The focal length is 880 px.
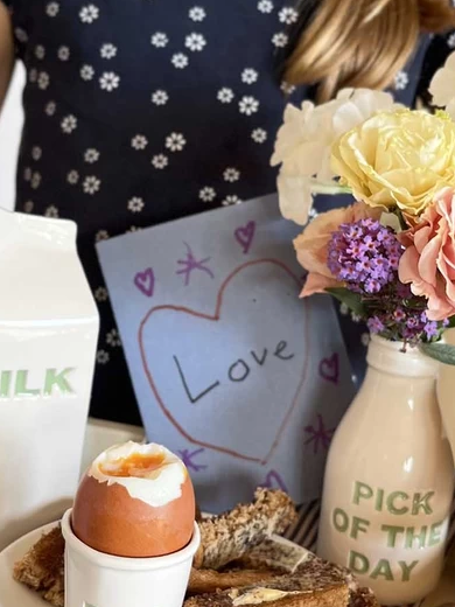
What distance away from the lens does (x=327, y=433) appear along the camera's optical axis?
25.0 inches

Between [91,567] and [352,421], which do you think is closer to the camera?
[91,567]

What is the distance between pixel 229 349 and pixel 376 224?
189 millimetres

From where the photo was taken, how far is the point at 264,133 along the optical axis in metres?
0.79

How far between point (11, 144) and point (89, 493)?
137 centimetres

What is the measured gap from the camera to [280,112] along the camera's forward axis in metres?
0.80

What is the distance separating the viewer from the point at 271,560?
502 millimetres

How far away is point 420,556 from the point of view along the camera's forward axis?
1.70 feet

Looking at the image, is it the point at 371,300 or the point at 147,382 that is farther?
the point at 147,382

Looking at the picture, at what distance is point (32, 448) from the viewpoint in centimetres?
53

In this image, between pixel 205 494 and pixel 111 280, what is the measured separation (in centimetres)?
17

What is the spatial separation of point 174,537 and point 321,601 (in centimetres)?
9

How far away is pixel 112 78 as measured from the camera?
79 centimetres

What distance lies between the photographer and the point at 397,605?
0.52 meters

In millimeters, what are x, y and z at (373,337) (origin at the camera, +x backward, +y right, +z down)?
(-520, 87, 21)

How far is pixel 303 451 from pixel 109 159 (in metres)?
0.33

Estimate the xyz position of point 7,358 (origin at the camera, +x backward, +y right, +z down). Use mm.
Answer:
(-498, -124, 32)

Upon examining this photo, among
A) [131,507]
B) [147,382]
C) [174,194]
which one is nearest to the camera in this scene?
[131,507]

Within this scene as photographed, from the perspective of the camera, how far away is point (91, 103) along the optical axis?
796mm

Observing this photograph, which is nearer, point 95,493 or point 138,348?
point 95,493

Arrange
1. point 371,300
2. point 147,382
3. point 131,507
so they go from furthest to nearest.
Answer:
1. point 147,382
2. point 371,300
3. point 131,507

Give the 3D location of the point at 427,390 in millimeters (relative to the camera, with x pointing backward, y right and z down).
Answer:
(-522, 120, 52)

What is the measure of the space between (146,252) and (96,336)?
13cm
